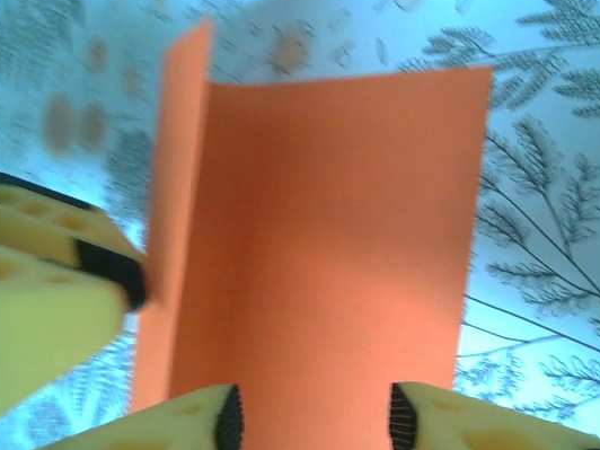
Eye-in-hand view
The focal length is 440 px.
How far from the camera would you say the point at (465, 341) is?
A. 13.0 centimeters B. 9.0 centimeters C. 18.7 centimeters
A
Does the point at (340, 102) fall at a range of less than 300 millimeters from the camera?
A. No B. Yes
B
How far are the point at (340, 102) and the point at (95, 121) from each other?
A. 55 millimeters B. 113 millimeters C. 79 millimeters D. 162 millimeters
D
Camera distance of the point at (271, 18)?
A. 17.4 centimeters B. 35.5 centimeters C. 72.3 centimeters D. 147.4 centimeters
A
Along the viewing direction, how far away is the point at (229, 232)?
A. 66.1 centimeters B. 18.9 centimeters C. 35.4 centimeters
B
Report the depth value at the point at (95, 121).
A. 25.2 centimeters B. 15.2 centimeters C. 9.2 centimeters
A
